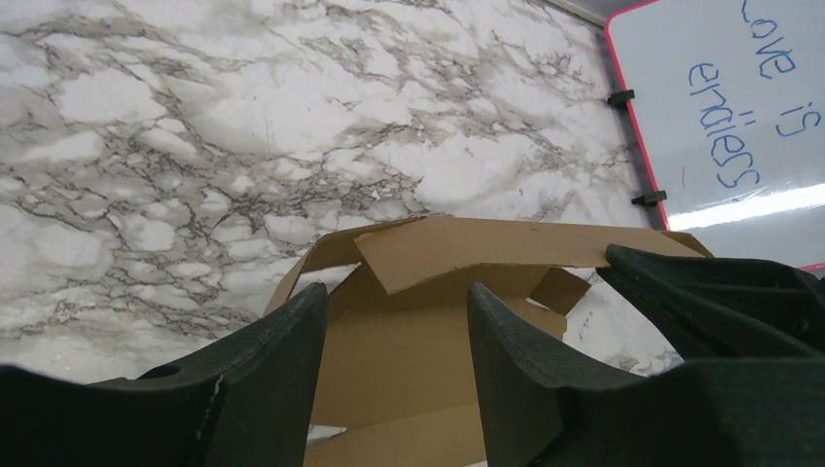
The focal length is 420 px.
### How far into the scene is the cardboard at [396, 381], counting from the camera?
33.7 cm

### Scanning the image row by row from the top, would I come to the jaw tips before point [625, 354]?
yes

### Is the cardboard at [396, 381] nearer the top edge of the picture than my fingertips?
no

